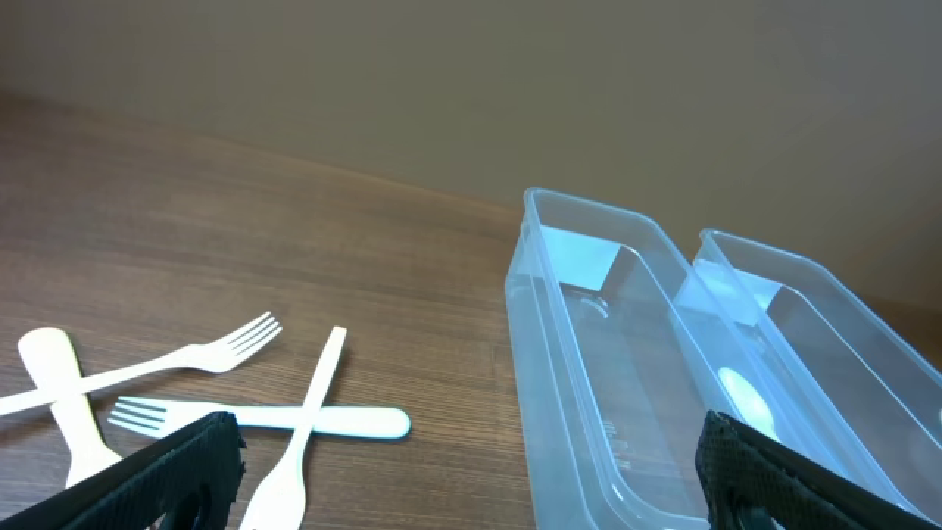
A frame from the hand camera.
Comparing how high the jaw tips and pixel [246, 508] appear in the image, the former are higher.
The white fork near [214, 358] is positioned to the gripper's left.
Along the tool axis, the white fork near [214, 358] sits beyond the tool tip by 172 mm.
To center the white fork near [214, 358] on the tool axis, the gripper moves 163 mm to the left and 112 mm down.
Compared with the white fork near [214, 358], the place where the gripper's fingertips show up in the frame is lower.
